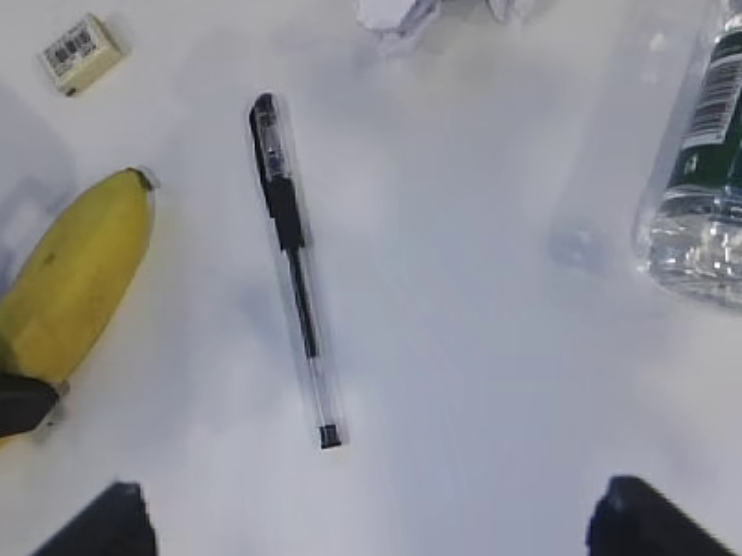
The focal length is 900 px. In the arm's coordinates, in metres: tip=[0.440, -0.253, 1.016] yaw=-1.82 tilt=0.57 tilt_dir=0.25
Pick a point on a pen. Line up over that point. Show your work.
Pen: pixel (294, 268)
Going straight down, the gripper lands at: (532, 421)
Gap right in the image ≈ -0.096 m
Gap up in the image ≈ 0.061 m
Image right, in the arm's axes = (cos(yaw), sin(yaw)) = (cos(-1.82), sin(-1.82)) = (-0.247, -0.969)
Image up, in the arm's axes = (-sin(yaw), cos(yaw)) = (0.969, -0.247)
Move = gap right · image right + gap up · image up = -0.096 · (-0.247, -0.969) + 0.061 · (0.969, -0.247) = (0.083, 0.078) m
New position = tip + move = (0.440, -0.253) + (0.083, 0.078) = (0.523, -0.175) m
Distance to move = √(0.083² + 0.078²) = 0.114 m
Lined up before moving (within 0.02 m)? 0.114 ≥ 0.02, so no
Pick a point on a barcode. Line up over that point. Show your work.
Barcode: pixel (78, 48)
Going straight down, the gripper lands at: (532, 421)
Gap right in the image ≈ -0.198 m
Gap up in the image ≈ 0.163 m
Image right, in the arm's axes = (cos(yaw), sin(yaw)) = (cos(-1.82), sin(-1.82)) = (-0.247, -0.969)
Image up, in the arm's axes = (-sin(yaw), cos(yaw)) = (0.969, -0.247)
Move = gap right · image right + gap up · image up = -0.198 · (-0.247, -0.969) + 0.163 · (0.969, -0.247) = (0.207, 0.152) m
New position = tip + move = (0.440, -0.253) + (0.207, 0.152) = (0.647, -0.101) m
Distance to move = √(0.207² + 0.152²) = 0.257 m
Lined up before moving (within 0.02 m)? 0.257 ≥ 0.02, so no
